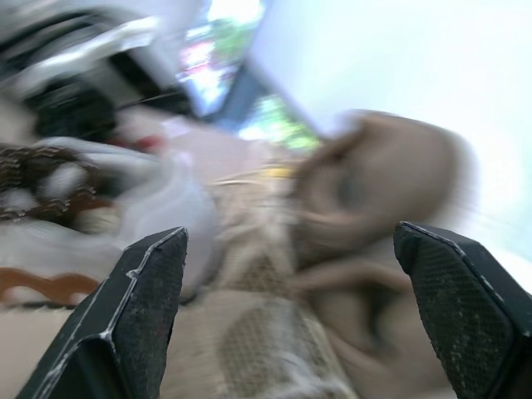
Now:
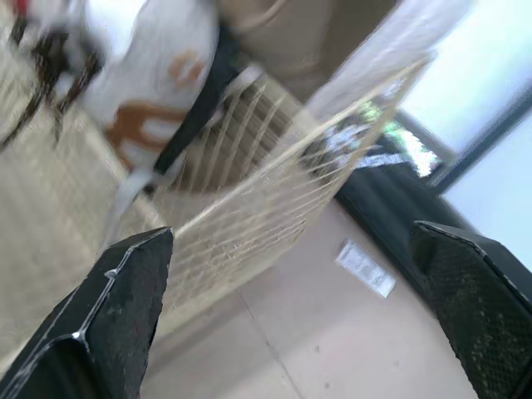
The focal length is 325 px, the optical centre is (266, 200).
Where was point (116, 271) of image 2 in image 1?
on the gripper
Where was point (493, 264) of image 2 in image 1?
on the gripper
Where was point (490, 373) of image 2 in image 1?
on the gripper
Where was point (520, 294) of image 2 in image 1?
on the gripper
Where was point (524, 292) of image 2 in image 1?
on the gripper
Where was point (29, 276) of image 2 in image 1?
out of view
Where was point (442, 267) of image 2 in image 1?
on the gripper
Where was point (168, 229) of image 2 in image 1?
on the gripper
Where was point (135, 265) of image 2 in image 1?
on the gripper
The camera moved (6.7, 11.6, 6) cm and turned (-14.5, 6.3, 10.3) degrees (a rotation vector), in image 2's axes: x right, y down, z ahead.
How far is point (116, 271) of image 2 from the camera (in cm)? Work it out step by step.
Same point in image 1: it moves with the camera, so can't triangulate
Depth by eye ≈ 6.8 cm
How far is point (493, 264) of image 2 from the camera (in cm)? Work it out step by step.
Same point in image 1: it moves with the camera, so can't triangulate
Depth by eye ≈ 6.8 cm
